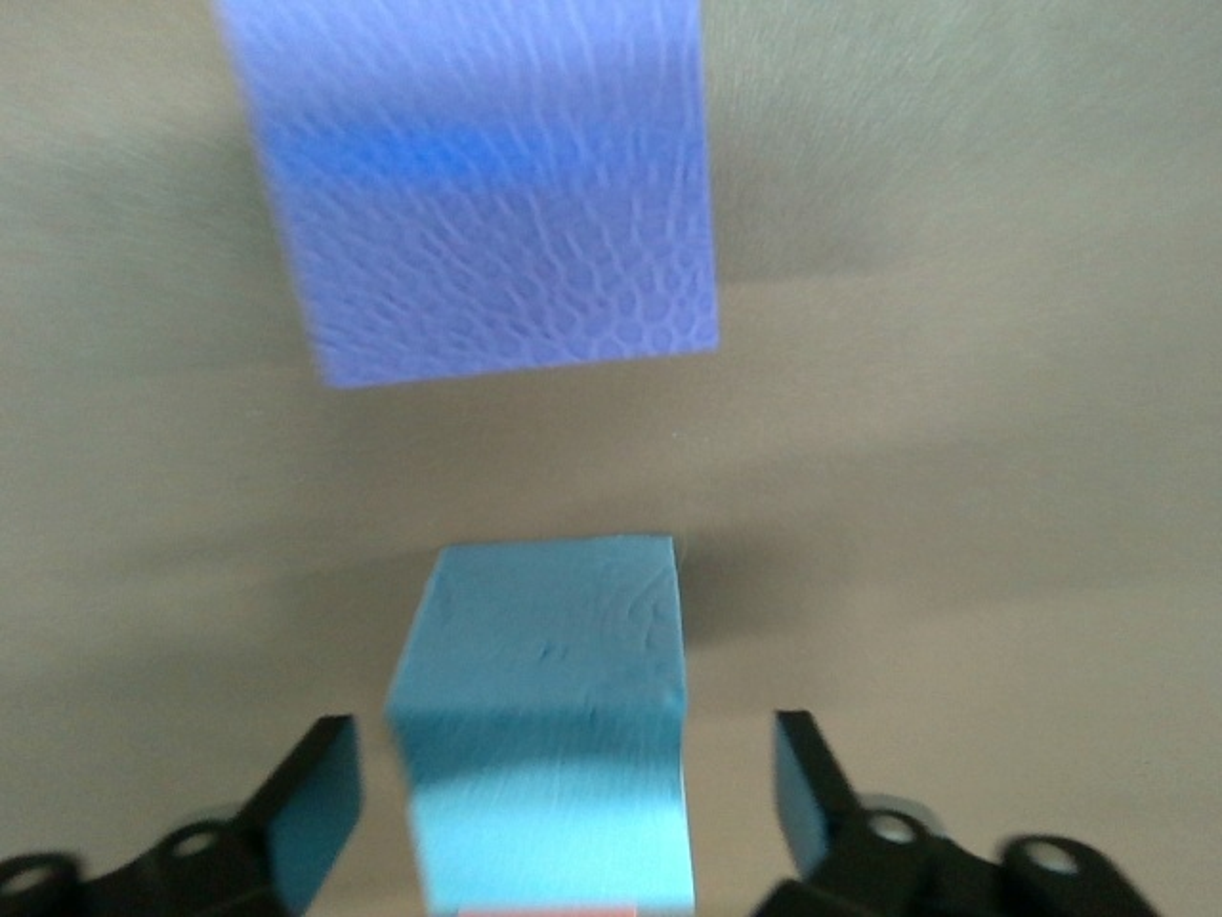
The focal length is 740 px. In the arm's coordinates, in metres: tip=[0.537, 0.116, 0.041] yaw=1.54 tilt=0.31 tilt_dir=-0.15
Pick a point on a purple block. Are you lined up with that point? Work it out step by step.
Purple block: pixel (487, 182)
Going straight down, the gripper lands at: (567, 730)
Gap right in the picture ≈ -0.005 m
Gap up in the picture ≈ 0.115 m
Picture right, in the arm's axes = (cos(yaw), sin(yaw)) = (cos(1.54), sin(1.54)) = (0.031, 1.000)
Picture up, in the arm's axes = (-sin(yaw), cos(yaw)) = (-1.000, 0.031)
Move = gap right × picture right + gap up × picture up = -0.005 × (0.031, 1.000) + 0.115 × (-1.000, 0.031) = (-0.115, -0.001) m
Goal = tip + move = (0.537, 0.116) + (-0.115, -0.001) = (0.422, 0.115) m
Distance to move = √((-0.115)² + (-0.001)²) = 0.115 m
Lined up (within 0.02 m)? 0.115 ≥ 0.02, so no
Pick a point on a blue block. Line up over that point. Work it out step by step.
Blue block: pixel (545, 669)
Going straight down, the gripper lands at: (567, 730)
Gap right in the picture ≈ -0.003 m
Gap up in the picture ≈ 0.025 m
Picture right, in the arm's axes = (cos(yaw), sin(yaw)) = (cos(1.54), sin(1.54)) = (0.031, 1.000)
Picture up, in the arm's axes = (-sin(yaw), cos(yaw)) = (-1.000, 0.031)
Move = gap right × picture right + gap up × picture up = -0.003 × (0.031, 1.000) + 0.025 × (-1.000, 0.031) = (-0.025, -0.002) m
Goal = tip + move = (0.537, 0.116) + (-0.025, -0.002) = (0.512, 0.114) m
Distance to move = √((-0.025)² + (-0.002)²) = 0.025 m
Lined up before the move (within 0.02 m)? 0.025 ≥ 0.02, so no
